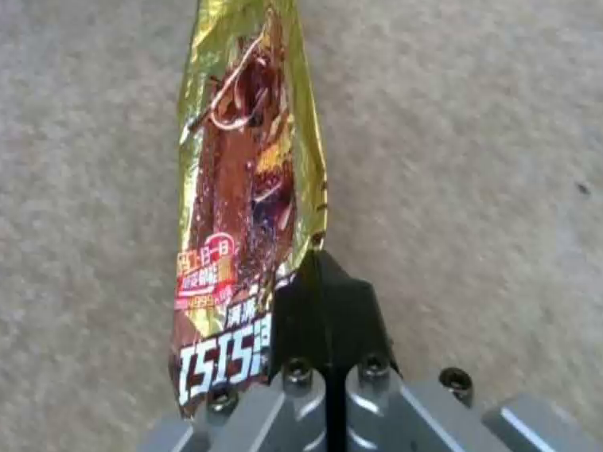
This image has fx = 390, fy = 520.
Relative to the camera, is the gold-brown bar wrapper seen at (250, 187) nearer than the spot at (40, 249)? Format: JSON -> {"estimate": true}
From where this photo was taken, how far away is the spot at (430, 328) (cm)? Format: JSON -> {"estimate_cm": 16.7}
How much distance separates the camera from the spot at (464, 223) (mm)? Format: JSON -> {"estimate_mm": 187}
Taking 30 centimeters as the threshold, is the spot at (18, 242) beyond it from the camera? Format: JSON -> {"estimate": false}
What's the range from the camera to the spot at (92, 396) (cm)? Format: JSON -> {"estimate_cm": 15.0}
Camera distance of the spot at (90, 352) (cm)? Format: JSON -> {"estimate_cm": 15.6}
